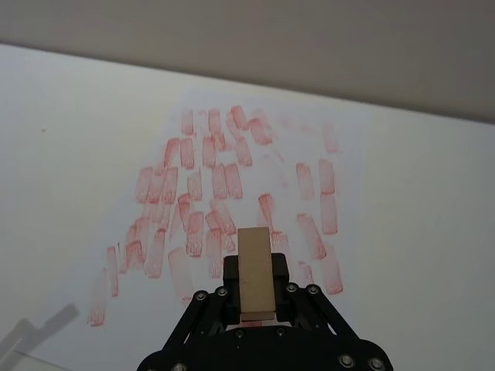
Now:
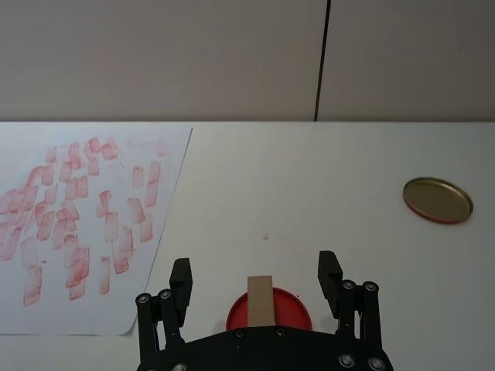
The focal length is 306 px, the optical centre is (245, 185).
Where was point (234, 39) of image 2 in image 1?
out of view
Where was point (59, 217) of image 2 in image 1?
[211, 224]
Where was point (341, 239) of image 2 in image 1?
out of view
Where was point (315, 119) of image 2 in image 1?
out of view
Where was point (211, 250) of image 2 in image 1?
[432, 333]
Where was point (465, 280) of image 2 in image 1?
out of view
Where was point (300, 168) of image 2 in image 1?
out of view
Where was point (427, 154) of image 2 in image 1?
out of view
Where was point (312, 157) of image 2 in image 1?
out of view
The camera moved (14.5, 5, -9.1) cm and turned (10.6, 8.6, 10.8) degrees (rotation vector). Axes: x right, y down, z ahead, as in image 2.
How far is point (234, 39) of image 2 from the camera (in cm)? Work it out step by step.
In image 1: out of view, so can't triangulate
Depth by eye ≈ 39.3 cm
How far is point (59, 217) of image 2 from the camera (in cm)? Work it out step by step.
In image 1: (211, 224)
Lens distortion: small
Without the rotation = (211, 224) rotated by (-10.6, -8.6, -10.8) degrees = (175, 296)
Parallax in x = 175 - 59 = 116 px
Pixels from centre = 175 - 245 = -70 px
Depth = (focal length * move right - pixels from centre * move ahead) / parallax = (306 * 14.5 - (-70) * (-9.1)) / 116 = (4437 - 637) / 116 = 3800 / 116 = 32.8 cm
